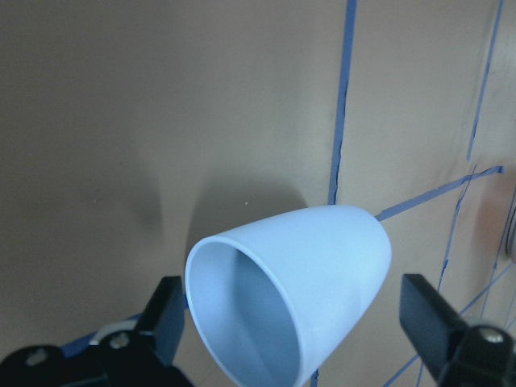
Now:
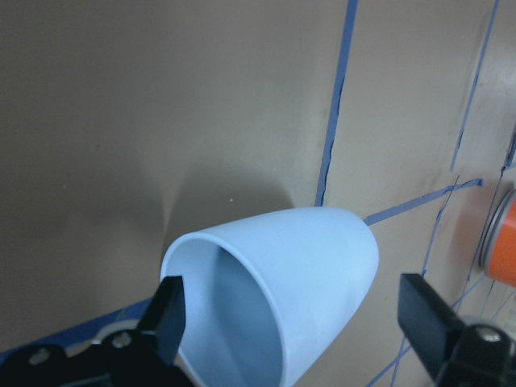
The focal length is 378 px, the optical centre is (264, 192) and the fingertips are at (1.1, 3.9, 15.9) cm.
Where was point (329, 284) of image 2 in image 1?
[340, 280]
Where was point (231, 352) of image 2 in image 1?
[255, 345]
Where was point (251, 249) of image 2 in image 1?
[265, 250]
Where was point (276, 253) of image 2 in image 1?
[288, 253]
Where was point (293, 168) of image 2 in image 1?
[303, 170]
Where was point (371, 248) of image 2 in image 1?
[383, 244]
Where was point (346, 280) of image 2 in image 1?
[357, 275]
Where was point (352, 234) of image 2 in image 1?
[363, 230]
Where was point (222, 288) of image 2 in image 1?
[242, 286]
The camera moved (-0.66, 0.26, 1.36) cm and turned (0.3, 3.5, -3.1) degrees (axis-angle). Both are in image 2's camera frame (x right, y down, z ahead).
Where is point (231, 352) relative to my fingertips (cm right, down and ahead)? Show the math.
Match in image 1: (255, 345)
Lens distortion: small
Corrected for the turn = (255, 345) rotated by (-0.3, -3.5, 3.1) degrees = (223, 347)
Shift in x = 223 - 231 = -8 px, too small to triangulate
Estimated depth ≈ 18.5 cm
Right of the camera = (x - centre x) · depth / focal length = (231 - 264) · 18.5 / 378 = -1.6 cm
Down from the camera = (y - centre y) · depth / focal length = (352 - 192) · 18.5 / 378 = 7.8 cm
Offset = (right, down, depth) - fingertips = (-1.6, 7.8, 18.5) - (1.1, 3.9, 15.9) = (-2.7, 3.9, 2.6) cm
Would the fingertips close on that exact spot? no
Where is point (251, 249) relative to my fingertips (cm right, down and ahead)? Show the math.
Match in image 1: (265, 250)
Lens distortion: small, but there's too little parallax to triangulate reliably
Estimated depth ≈ 14.6 cm
Right of the camera = (x - centre x) · depth / focal length = (251 - 264) · 14.6 / 378 = -0.5 cm
Down from the camera = (y - centre y) · depth / focal length = (249 - 192) · 14.6 / 378 = 2.2 cm
Offset = (right, down, depth) - fingertips = (-0.5, 2.2, 14.6) - (1.1, 3.9, 15.9) = (-1.6, -1.7, -1.3) cm
Would the fingertips close on that exact spot? no
